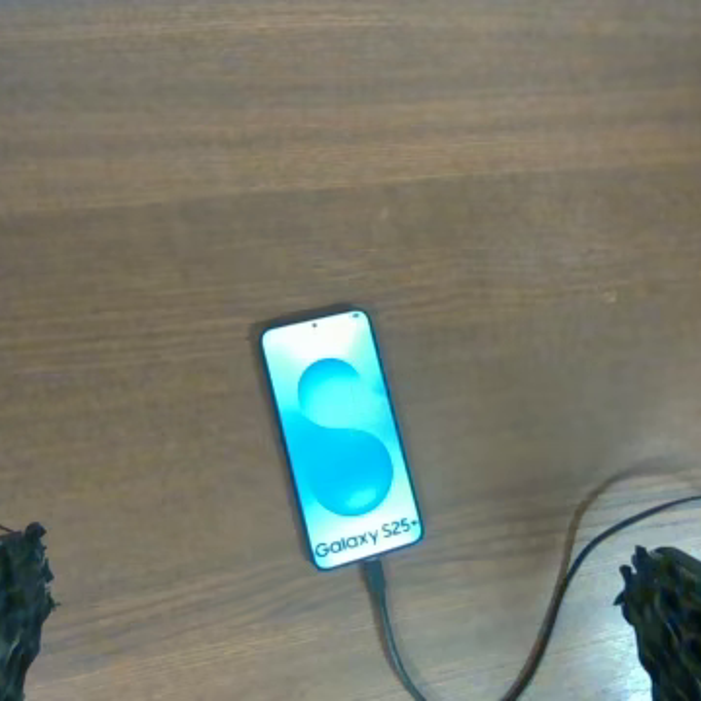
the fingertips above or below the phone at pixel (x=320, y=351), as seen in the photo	below
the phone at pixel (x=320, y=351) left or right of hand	left
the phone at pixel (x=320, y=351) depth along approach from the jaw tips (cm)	30.0
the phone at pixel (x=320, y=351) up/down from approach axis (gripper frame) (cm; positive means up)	-10.9
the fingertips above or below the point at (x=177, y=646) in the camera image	above
